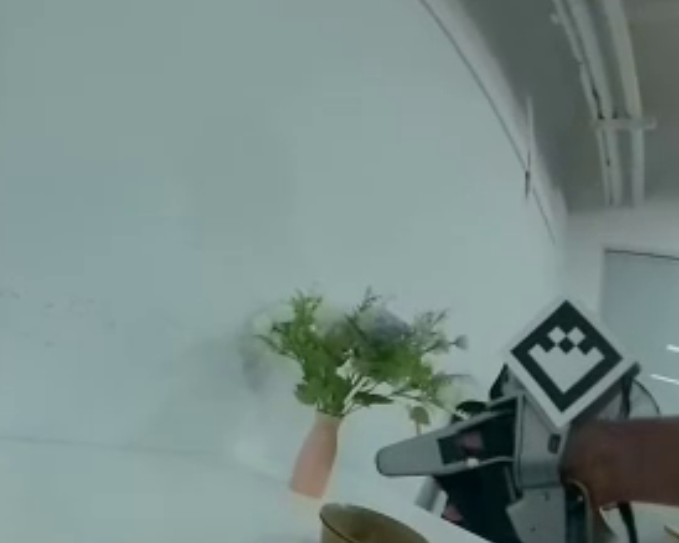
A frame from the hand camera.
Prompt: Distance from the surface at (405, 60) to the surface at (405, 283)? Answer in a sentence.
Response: The actual distance between the surface at (405, 283) and the surface at (405, 60) is close to 635 mm.

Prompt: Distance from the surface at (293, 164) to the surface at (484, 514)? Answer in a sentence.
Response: The actual distance between the surface at (484, 514) and the surface at (293, 164) is close to 634 mm.

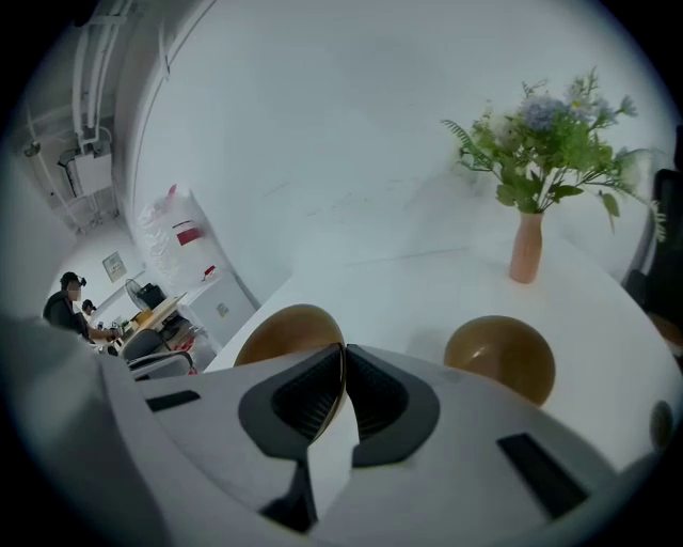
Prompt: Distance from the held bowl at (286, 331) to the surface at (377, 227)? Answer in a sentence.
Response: The actual distance between the surface at (377, 227) and the held bowl at (286, 331) is close to 363 mm.

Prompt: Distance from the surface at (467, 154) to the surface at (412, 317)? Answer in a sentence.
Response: The actual distance between the surface at (412, 317) and the surface at (467, 154) is close to 314 mm.

